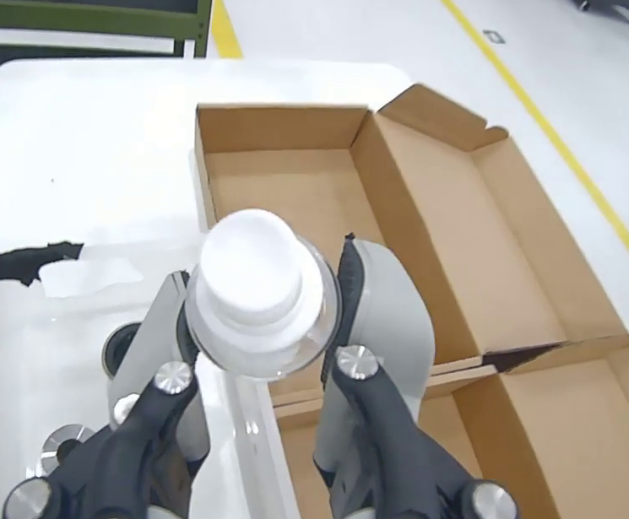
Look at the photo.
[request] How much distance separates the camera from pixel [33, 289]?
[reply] 300 millimeters
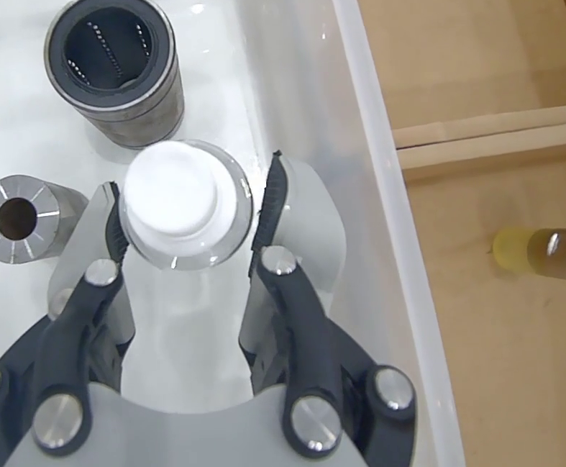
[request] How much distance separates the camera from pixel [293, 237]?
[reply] 103 millimeters
